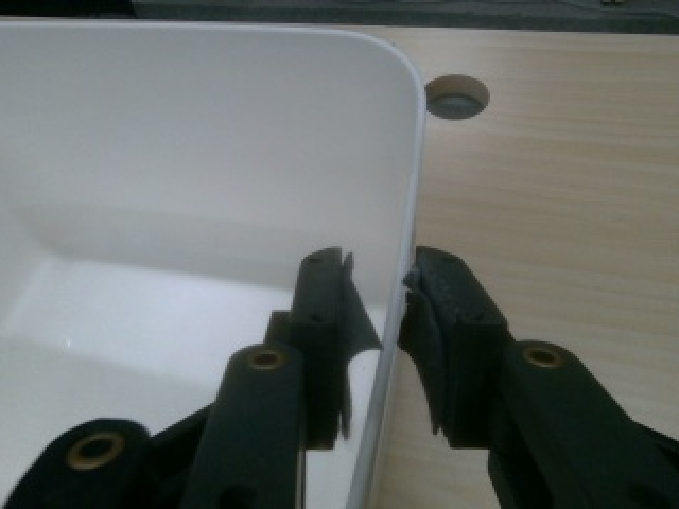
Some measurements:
Depth reading at the bin at pixel (153, 160)?

Its depth is about 23.7 centimeters.

Depth reading at point (60, 376)?

Its depth is about 24.8 centimeters.

Depth reading at point (650, 255)?

Its depth is about 25.5 centimeters.

Depth reading at point (98, 132)?

Its depth is about 23.2 centimeters.

Depth reading at point (412, 461)?

Its depth is about 21.7 centimeters.

Depth reading at point (98, 111)?

Its depth is about 22.1 centimeters.

How far away from the viewer does point (627, 151) sit?

Around 29.2 centimeters.

Estimate depth: point (230, 393).

6.2 centimeters from the camera.

